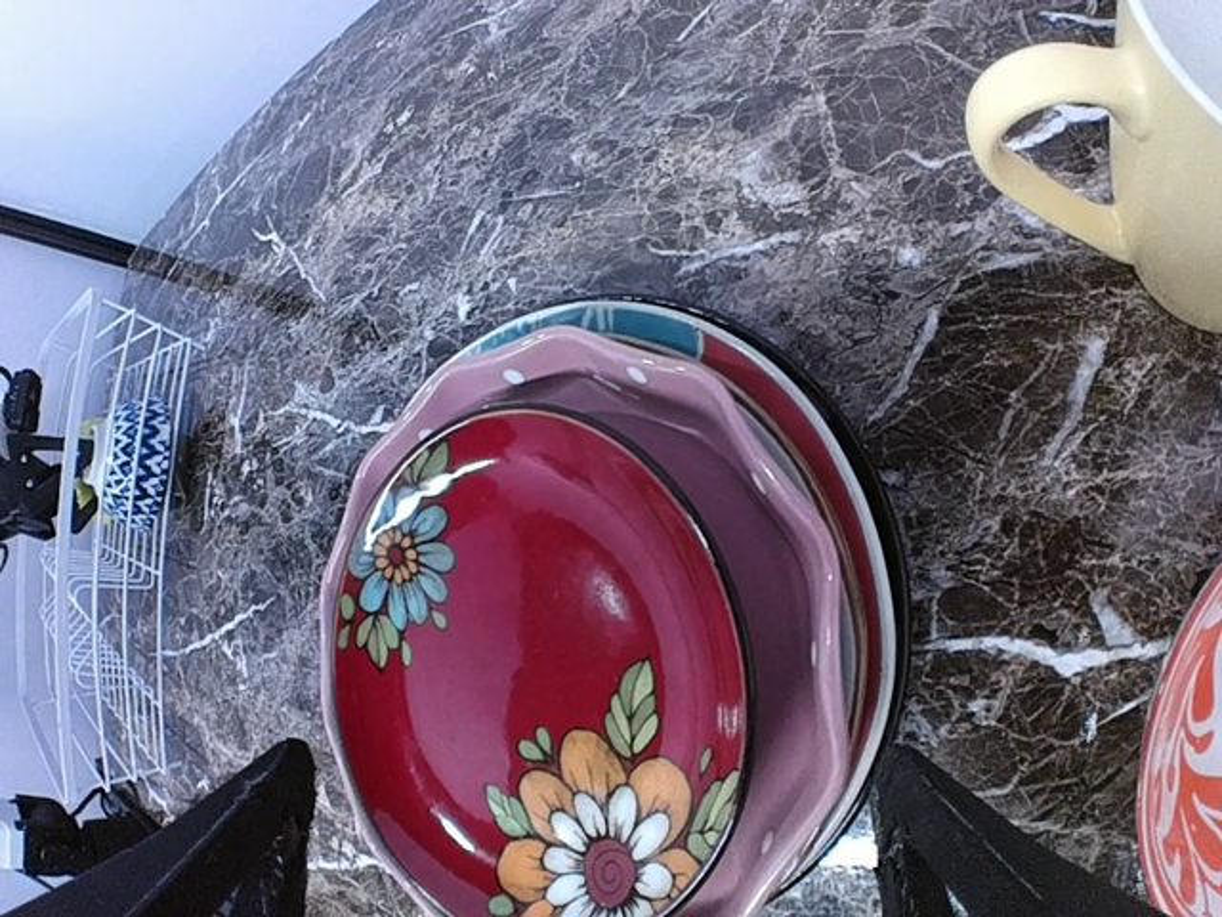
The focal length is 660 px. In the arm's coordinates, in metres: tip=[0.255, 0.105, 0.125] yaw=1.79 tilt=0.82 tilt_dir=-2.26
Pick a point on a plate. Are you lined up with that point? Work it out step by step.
Plate: pixel (516, 558)
Where the gripper would land if lowered straight down: (717, 728)
Gap right in the image ≈ -0.068 m
Gap up in the image ≈ 0.040 m
Image right, in the arm's axes = (cos(yaw), sin(yaw)) = (cos(1.79), sin(1.79)) = (-0.217, 0.976)
Image up, in the arm's axes = (-sin(yaw), cos(yaw)) = (-0.976, -0.217)
Move = gap right * image right + gap up * image up = -0.068 * (-0.217, 0.976) + 0.040 * (-0.976, -0.217) = (-0.024, -0.075) m
Target = tip + move = (0.255, 0.105) + (-0.024, -0.075) = (0.231, 0.030) m
Length of the move = sqrt((-0.024)^2 + (-0.075)^2) = 0.079 m
Lined up (within 0.02 m)? 0.079 >= 0.02, so no
